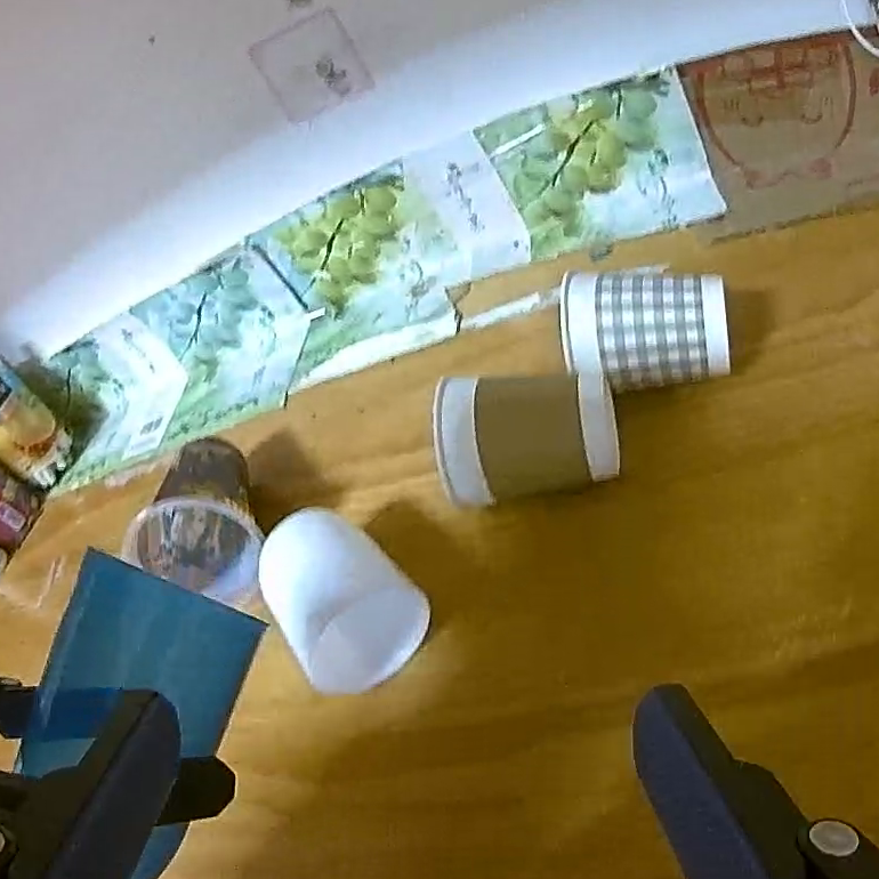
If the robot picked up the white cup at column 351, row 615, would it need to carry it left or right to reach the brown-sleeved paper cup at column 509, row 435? right
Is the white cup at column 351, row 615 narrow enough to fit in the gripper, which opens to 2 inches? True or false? false
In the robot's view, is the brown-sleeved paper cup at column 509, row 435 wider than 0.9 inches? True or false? true
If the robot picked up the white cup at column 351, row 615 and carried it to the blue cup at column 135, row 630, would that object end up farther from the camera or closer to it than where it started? closer
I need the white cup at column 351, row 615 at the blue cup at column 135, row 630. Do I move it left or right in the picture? left
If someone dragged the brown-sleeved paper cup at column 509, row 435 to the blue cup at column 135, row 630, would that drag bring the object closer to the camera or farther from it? closer
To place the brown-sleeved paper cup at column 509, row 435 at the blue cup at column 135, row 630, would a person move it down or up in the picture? down
